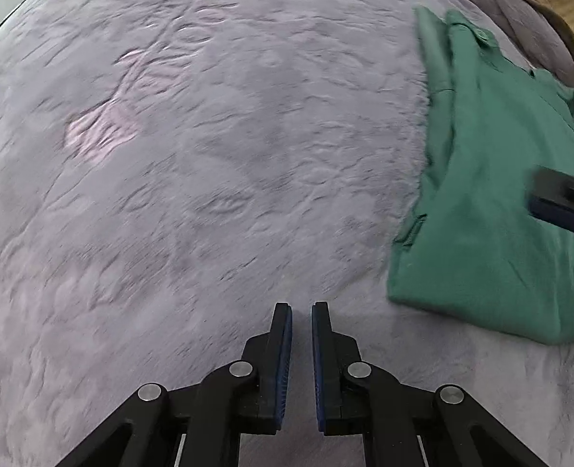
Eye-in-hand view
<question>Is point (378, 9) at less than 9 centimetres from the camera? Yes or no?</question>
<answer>no</answer>
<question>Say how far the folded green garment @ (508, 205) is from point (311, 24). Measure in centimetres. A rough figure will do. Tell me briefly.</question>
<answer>Just about 19 centimetres.</answer>
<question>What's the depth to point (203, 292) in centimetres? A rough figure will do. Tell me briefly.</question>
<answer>The camera is 14 centimetres from point (203, 292).</answer>
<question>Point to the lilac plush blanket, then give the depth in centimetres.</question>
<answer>(186, 157), 16 centimetres</answer>
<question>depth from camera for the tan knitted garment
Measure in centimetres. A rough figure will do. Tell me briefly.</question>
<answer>No tan knitted garment in view, so I can't say.</answer>
